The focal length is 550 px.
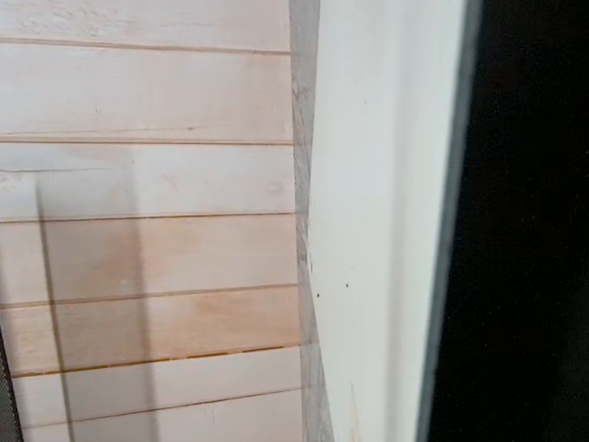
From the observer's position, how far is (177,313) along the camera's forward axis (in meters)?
0.58

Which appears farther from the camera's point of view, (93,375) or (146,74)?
(93,375)

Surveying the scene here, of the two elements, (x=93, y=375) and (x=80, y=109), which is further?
(x=93, y=375)

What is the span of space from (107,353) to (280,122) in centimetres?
27.4

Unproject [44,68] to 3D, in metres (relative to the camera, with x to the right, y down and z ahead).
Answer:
(-0.203, -0.116, 0.527)

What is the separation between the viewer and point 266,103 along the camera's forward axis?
552 millimetres

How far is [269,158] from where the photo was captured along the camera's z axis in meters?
0.56

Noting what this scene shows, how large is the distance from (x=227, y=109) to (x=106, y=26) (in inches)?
4.47

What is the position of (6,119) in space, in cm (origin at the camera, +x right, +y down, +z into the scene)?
(-23.7, -7.6, 53.2)

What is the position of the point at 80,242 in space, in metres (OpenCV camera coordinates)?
(-0.192, 0.023, 0.558)

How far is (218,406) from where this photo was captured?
1.988ft

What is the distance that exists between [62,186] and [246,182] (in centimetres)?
16.0

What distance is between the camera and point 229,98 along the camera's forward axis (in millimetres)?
547

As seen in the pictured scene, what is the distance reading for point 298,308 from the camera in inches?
21.80

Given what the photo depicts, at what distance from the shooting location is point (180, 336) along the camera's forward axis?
586mm

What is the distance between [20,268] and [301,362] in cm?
27.0

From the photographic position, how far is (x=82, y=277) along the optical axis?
1.851 feet

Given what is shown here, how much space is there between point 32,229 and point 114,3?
200 mm

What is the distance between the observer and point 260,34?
540 millimetres
